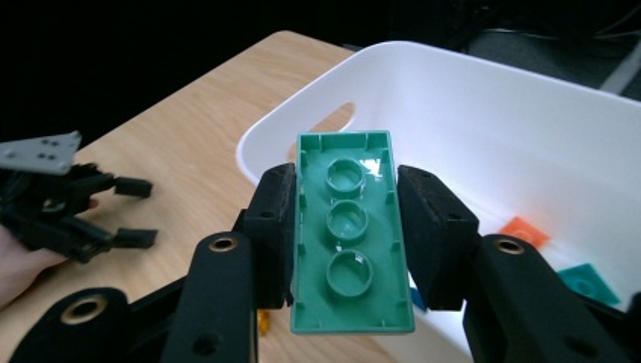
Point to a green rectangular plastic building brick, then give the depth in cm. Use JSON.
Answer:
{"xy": [349, 235], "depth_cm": 9.7}

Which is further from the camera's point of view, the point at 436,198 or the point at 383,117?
the point at 383,117

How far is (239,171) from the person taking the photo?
0.419 m

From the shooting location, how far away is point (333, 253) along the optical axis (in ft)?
0.310

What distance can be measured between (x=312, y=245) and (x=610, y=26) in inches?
80.44

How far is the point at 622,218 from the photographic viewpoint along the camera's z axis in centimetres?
22.5

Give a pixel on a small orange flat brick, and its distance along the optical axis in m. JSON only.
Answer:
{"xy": [525, 230], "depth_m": 0.275}

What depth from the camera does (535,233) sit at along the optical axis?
0.271 meters

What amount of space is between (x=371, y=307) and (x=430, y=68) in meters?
0.236

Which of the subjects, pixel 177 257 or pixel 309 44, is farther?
pixel 309 44

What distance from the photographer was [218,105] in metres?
0.525

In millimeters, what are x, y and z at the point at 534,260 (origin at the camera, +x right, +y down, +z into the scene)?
(43, 16, 65)

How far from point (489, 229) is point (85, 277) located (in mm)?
417

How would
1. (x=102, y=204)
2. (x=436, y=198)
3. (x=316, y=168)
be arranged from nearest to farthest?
(x=436, y=198)
(x=316, y=168)
(x=102, y=204)

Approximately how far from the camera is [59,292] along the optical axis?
1.132 feet

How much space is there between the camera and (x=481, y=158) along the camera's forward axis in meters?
0.288

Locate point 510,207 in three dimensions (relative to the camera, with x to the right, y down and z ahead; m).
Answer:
(0.172, 0.024, 0.296)

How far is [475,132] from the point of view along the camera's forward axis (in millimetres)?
277

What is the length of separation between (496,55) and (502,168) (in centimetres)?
159.9

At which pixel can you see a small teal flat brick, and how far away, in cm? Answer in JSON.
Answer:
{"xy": [585, 282], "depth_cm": 24.5}
